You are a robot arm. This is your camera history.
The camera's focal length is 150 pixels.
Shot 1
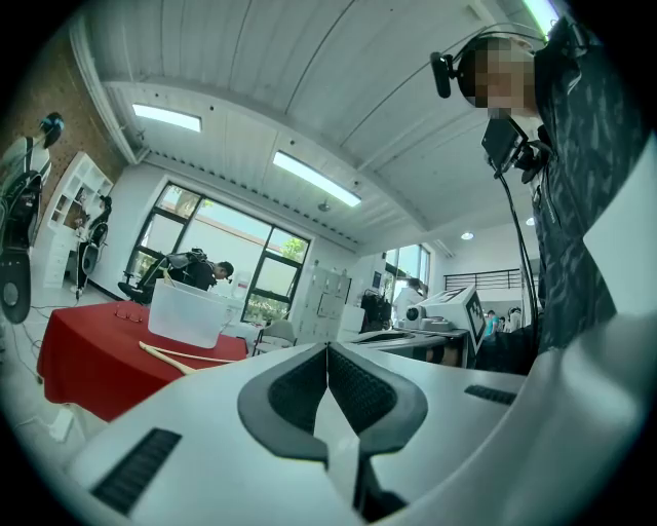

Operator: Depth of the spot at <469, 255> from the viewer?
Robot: Approximately 20.1 feet.
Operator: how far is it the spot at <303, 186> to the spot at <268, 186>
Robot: approx 2.4 feet
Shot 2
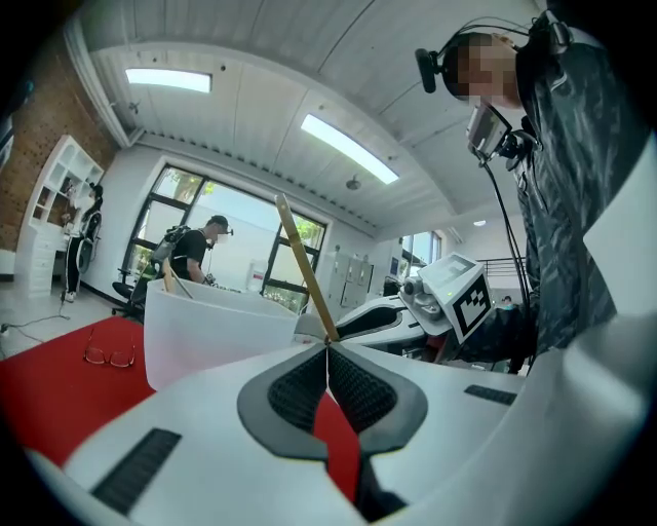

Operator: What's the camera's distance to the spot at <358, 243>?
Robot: About 12.2 feet from the camera.
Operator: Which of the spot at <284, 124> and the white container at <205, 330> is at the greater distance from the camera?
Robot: The spot at <284, 124> is the more distant one.
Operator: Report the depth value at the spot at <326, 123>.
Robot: Somewhere near 3.9 feet.
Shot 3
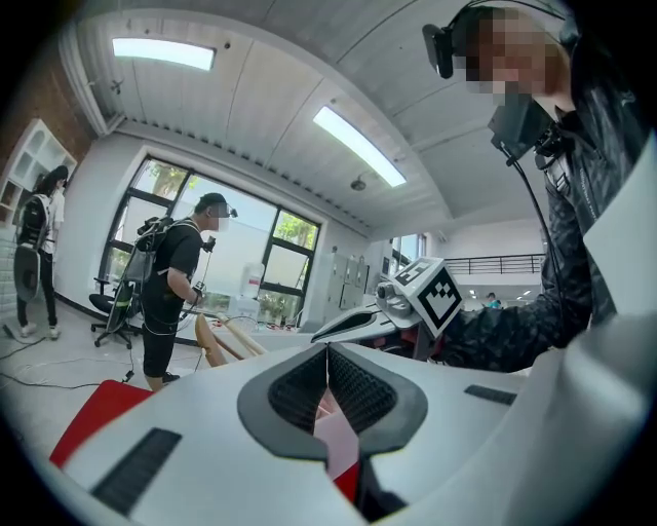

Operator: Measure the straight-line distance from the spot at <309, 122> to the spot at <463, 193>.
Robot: About 8.2 feet.
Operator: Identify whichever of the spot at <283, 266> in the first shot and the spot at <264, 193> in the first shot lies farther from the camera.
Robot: I'd go with the spot at <283, 266> in the first shot.
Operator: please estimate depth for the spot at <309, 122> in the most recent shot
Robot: Around 4.8 feet.
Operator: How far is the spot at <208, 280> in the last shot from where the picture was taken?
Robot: The spot at <208, 280> in the last shot sits about 7.3 feet away.
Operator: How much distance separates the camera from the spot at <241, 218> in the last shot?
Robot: Close to 8.3 feet.
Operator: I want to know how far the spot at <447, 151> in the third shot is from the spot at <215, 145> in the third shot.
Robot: Roughly 10.9 feet in a straight line.
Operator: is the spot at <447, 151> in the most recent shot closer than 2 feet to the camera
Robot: No
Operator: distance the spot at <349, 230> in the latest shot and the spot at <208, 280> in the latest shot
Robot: roughly 10.1 feet
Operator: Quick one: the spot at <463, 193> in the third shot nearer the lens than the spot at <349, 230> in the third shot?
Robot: Yes
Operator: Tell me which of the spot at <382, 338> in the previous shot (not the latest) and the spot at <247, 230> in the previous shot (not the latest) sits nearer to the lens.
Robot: Should be the spot at <382, 338> in the previous shot (not the latest).
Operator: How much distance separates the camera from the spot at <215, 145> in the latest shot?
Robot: The depth is 5.9 feet.
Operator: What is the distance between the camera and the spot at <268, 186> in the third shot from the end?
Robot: It's 8.9 feet away.
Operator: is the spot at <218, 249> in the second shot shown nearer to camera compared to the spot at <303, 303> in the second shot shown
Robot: Yes
